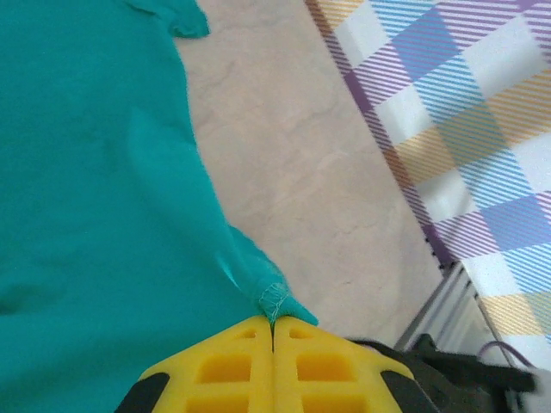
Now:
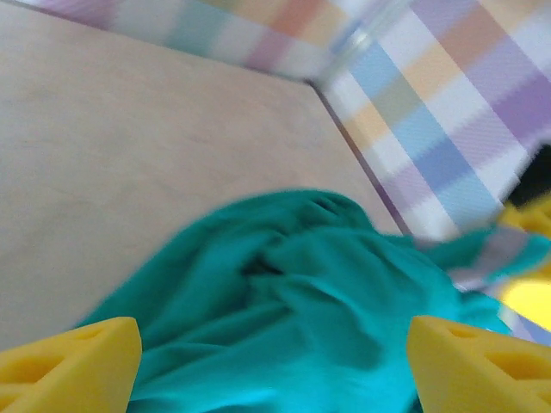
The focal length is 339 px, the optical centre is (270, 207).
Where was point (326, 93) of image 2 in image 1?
out of view
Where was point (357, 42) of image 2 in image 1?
out of view
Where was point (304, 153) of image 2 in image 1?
[248, 35]
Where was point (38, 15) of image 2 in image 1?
out of view
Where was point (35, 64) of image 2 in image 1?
out of view
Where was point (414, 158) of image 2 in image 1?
[393, 37]
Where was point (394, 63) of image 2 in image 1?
out of view
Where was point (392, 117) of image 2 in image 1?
out of view
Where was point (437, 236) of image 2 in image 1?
[411, 132]
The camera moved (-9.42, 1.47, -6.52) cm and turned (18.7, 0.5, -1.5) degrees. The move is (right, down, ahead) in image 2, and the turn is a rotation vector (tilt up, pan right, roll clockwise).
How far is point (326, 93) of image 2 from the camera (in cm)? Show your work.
In image 1: out of view, so can't triangulate
Estimated depth ≈ 85.9 cm
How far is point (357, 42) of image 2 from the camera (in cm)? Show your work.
In image 1: out of view, so can't triangulate
Estimated depth ≈ 76.2 cm
